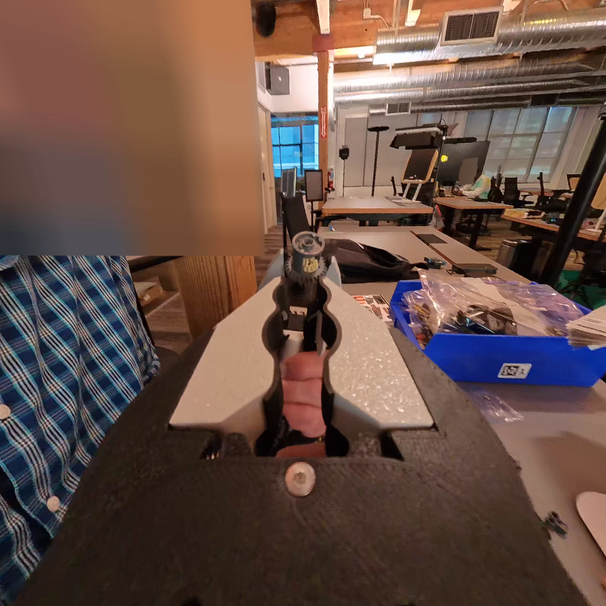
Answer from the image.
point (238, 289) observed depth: 710 millimeters
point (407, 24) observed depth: 3718 millimeters
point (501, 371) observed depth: 403 millimeters
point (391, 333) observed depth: 93 millimeters
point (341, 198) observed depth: 2579 millimeters
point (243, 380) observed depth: 74 millimeters
